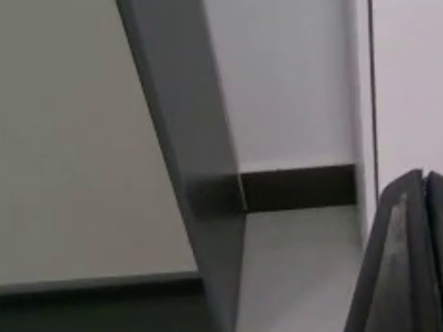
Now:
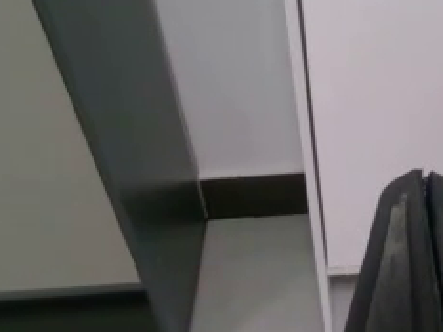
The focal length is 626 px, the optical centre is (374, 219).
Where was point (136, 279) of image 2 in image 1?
[193, 267]
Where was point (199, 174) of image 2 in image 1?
[240, 168]
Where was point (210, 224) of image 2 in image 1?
[250, 216]
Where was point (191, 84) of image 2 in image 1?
[236, 79]
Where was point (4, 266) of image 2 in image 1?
[66, 256]
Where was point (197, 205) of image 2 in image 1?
[238, 197]
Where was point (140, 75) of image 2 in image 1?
[193, 69]
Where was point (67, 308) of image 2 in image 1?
[119, 298]
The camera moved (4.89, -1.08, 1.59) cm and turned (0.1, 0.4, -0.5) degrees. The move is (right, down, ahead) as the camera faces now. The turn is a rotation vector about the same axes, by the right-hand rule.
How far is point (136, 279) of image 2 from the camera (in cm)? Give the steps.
In image 1: (193, 267)
Lens distortion: small
Corrected for the turn = (193, 267) rotated by (-0.1, -0.4, 0.5) degrees = (188, 267)
Disparity in x = 188 - 136 = 52 px
Pixels from centre = 188 - 374 = -186 px
Depth = (focal length · move right - pixels from centre · move ahead) / disparity = (626 · 4.89 - (-186) · 1.59) / 52 = (3061.14 - (-295.74)) / 52 = 3356.88 / 52 = 64.6 cm
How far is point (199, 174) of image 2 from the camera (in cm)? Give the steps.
In image 1: (240, 168)
Lens distortion: small
Corrected for the turn = (240, 168) rotated by (-0.1, -0.4, 0.5) degrees = (236, 168)
Disparity in x = 236 - 199 = 37 px
Pixels from centre = 236 - 374 = -138 px
Depth = (focal length · move right - pixels from centre · move ahead) / disparity = (626 · 4.89 - (-138) · 1.59) / 37 = (3061.14 - (-219.42)) / 37 = 3280.56 / 37 = 88.7 cm
